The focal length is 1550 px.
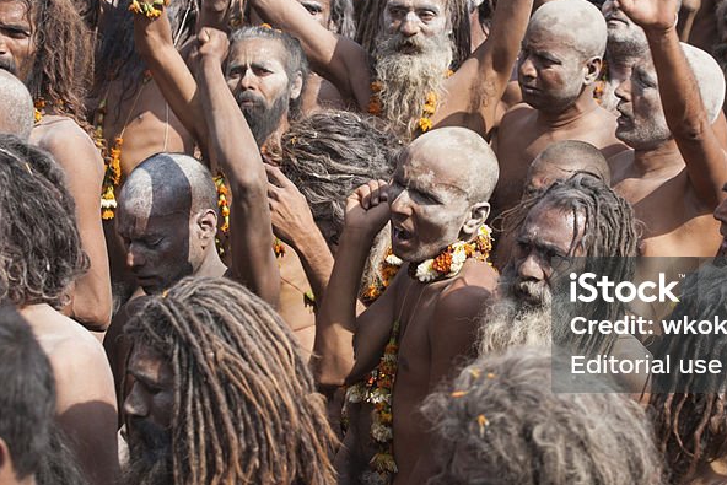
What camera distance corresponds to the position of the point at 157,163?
17.3 feet

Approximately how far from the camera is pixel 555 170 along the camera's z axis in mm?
5338

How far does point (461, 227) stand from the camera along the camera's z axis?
488 cm

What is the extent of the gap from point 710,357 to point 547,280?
2.55ft

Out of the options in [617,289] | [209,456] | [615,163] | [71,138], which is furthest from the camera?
[615,163]

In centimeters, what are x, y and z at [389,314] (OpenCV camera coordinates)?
(9, 24, 507)

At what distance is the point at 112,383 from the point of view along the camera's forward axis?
4110mm

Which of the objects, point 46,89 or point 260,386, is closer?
point 260,386

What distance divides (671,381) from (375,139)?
2.47 metres

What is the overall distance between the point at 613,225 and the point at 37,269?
1645mm

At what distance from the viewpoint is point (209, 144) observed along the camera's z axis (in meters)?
5.84

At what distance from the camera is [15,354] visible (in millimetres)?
3025

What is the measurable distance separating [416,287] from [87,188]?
46.1 inches

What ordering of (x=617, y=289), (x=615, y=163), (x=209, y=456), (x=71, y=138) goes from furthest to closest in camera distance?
1. (x=615, y=163)
2. (x=71, y=138)
3. (x=617, y=289)
4. (x=209, y=456)

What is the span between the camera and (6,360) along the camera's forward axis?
3.00 metres

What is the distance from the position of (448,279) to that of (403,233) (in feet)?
0.66

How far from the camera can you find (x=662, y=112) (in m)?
5.89

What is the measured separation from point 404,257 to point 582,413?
1.69 m

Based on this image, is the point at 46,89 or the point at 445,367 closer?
the point at 445,367

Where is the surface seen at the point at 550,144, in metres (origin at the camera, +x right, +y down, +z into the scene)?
(0.74, -0.39, 6.07)

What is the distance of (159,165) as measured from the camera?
207 inches

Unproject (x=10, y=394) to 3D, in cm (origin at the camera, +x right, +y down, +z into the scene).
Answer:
(-67, 29, 297)

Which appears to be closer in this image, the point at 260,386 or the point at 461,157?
the point at 260,386
